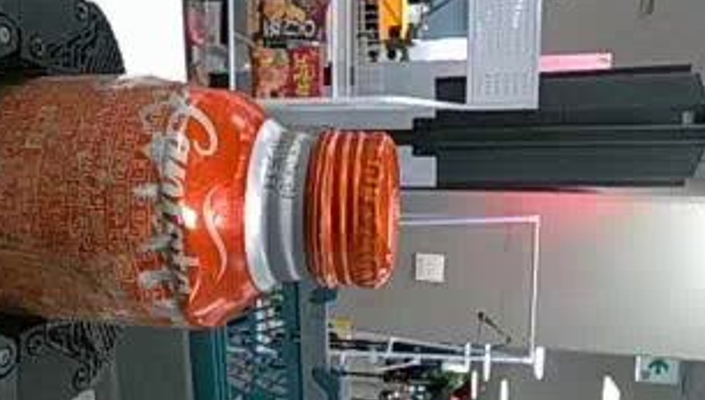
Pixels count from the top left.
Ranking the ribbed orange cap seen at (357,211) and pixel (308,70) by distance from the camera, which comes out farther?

pixel (308,70)

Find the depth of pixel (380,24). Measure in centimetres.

740.2 cm

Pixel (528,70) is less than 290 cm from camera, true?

yes

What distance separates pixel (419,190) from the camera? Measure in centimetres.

226.4 cm

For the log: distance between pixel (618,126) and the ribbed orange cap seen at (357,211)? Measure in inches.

57.8 in

